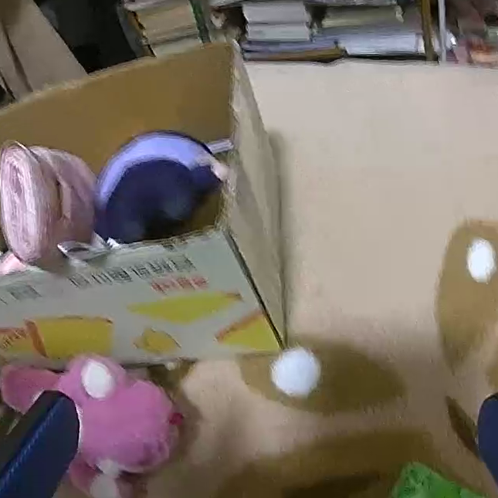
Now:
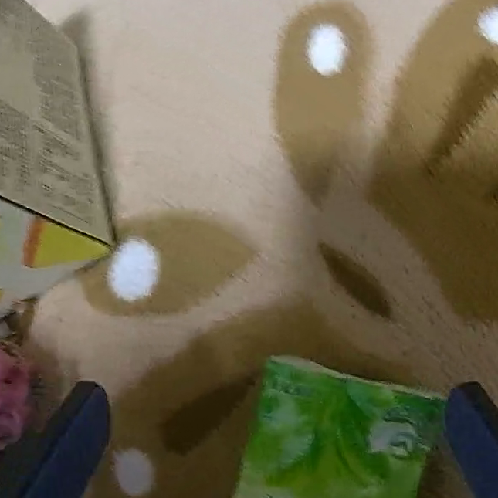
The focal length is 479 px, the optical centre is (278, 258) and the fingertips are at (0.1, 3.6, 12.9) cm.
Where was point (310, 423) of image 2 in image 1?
out of view
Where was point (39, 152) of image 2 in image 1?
[268, 259]
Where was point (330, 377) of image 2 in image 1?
[450, 482]
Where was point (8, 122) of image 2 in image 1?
[259, 227]
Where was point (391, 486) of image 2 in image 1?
out of view
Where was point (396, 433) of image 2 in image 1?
out of view
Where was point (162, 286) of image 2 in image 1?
[317, 391]
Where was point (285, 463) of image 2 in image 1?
out of view
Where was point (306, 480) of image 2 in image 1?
out of view
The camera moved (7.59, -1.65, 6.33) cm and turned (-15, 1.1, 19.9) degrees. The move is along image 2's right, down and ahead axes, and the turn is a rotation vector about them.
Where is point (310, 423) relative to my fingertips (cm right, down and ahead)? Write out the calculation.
In image 1: out of view, so can't triangulate
Depth: about 12.9 cm
Right of the camera: about 0.9 cm
Down from the camera: about 4.6 cm
Offset = (right, down, depth) - fingertips = (0.9, 4.6, 12.9) - (0.1, 3.6, 12.9) = (0.8, 1.0, 0.0) cm
If I closed now, would that point be between the fingertips? yes
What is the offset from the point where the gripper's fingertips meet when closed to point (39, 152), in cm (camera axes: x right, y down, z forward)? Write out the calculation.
In image 1: (268, 259)
Lens distortion: too large to triangulate
Depth: about 17.4 cm
Right of the camera: about -9.7 cm
Down from the camera: about -4.3 cm
Offset = (right, down, depth) - fingertips = (-9.7, -4.3, 17.4) - (0.1, 3.6, 12.9) = (-9.8, -7.9, 4.5) cm
If I closed now, would that point be between the fingertips? no
